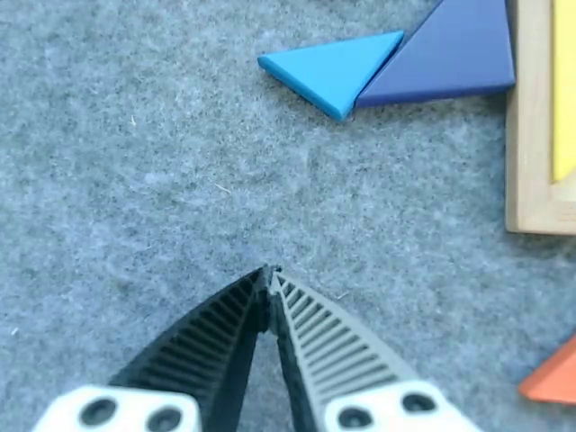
### Determine the distance from the light blue triangle at pixel (337, 67) to the point at (20, 210). No need to be exact. Write numbers in words.
Twelve centimetres.

### If I'm looking through this camera, how far away is the light blue triangle at pixel (337, 67)? No need to be exact. Write numbers in words.
Thirteen centimetres.

### From the camera, how far is the point at (189, 394)? No need to be exact. Write numbers in words.
Eight centimetres.

